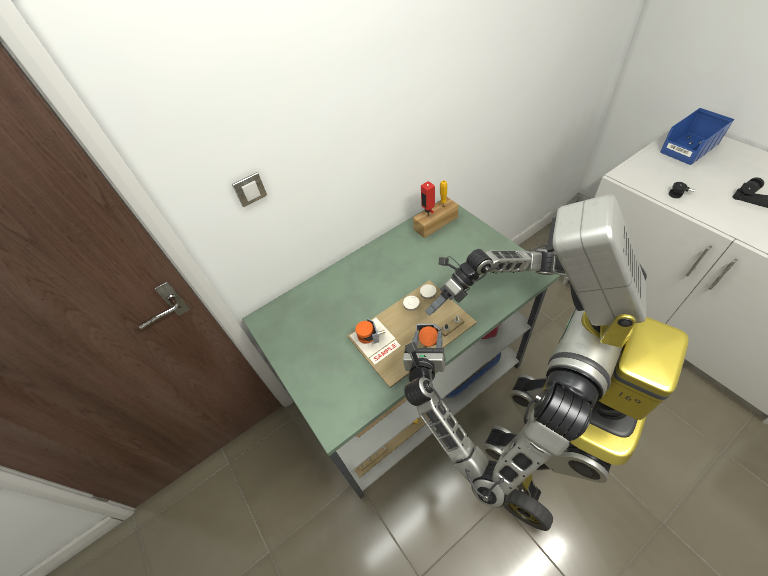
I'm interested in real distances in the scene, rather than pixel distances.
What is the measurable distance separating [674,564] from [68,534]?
8.040 feet

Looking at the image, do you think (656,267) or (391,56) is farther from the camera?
(656,267)

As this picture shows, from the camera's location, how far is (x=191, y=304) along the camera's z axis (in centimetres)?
135.1

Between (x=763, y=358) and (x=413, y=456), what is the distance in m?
1.524

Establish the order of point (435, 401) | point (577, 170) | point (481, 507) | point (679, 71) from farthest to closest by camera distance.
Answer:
point (577, 170) > point (679, 71) > point (481, 507) > point (435, 401)

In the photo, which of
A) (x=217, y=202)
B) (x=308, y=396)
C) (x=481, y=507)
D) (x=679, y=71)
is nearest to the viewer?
(x=217, y=202)

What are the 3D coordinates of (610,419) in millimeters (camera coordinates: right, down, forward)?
(605, 352, 1064)

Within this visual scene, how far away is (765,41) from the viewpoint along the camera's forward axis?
5.304 ft

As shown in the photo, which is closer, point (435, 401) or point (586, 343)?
point (586, 343)

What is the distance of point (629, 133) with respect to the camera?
2.251 meters

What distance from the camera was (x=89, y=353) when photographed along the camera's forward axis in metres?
1.230

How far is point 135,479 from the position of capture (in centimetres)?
172.7

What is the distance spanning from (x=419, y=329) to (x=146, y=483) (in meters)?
1.508

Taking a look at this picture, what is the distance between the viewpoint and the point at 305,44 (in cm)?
106.5

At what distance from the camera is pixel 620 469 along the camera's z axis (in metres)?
1.751

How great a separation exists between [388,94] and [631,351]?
3.423 ft

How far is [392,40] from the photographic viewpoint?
1.211m

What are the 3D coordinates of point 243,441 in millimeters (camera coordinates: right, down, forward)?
(-707, 772, 2002)

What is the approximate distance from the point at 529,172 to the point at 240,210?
1.605 meters

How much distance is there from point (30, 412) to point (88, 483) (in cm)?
51.8

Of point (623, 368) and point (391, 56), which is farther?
point (391, 56)

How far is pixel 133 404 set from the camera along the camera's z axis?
1.463 metres

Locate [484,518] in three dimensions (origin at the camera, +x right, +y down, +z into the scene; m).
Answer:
(0.427, 0.979, 1.689)
